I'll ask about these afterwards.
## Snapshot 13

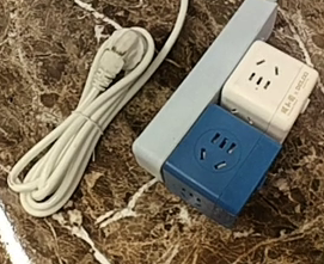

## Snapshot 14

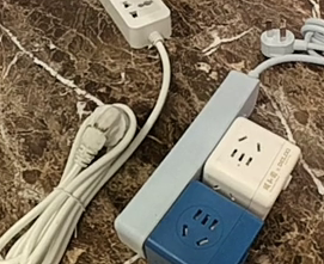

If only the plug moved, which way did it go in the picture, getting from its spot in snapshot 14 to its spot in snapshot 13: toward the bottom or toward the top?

toward the top

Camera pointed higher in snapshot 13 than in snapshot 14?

no

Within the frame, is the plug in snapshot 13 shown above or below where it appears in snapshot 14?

above

